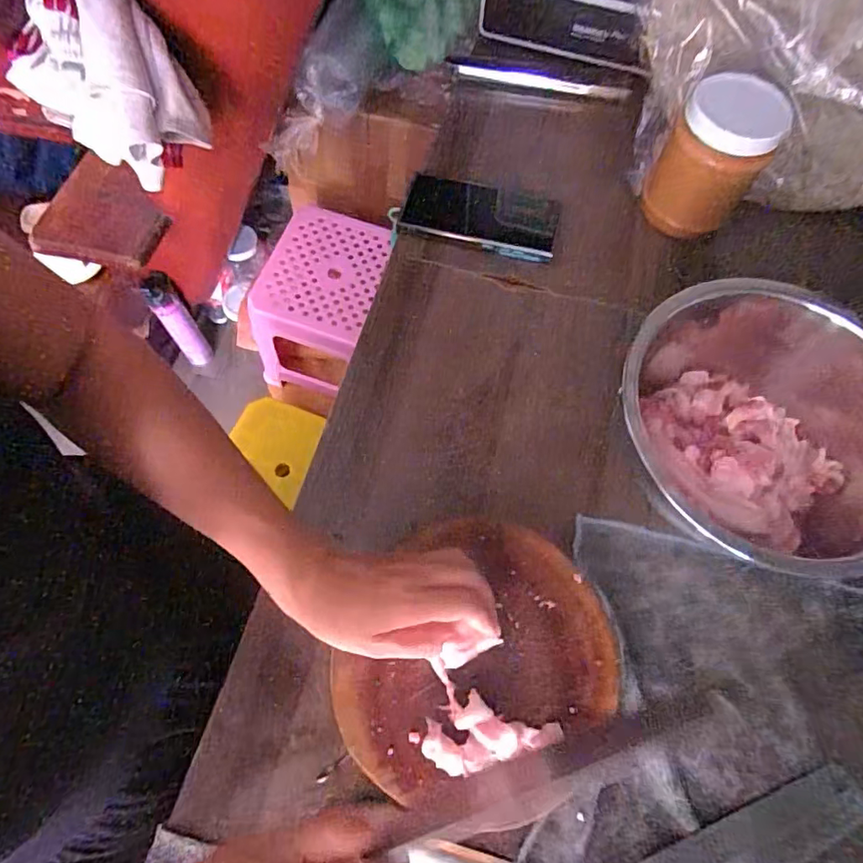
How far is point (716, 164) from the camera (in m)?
0.488
